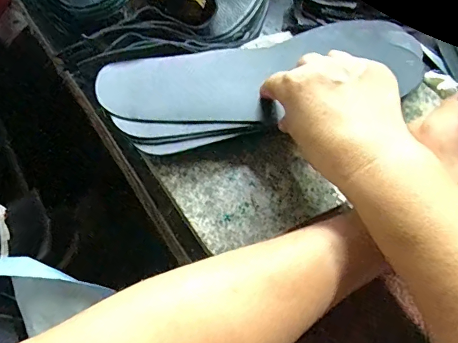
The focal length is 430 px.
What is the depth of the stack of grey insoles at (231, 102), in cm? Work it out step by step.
Edge pixels: (106, 110), (422, 52)
Real size ≈ 29.5 cm
Apparent size = sqrt((422 - 106)^2 + (110 - 52)^2) = 321 px
Distance from the camera = focal length * real size / apparent size = 430 * 29.5 / 321 = 39.5 cm
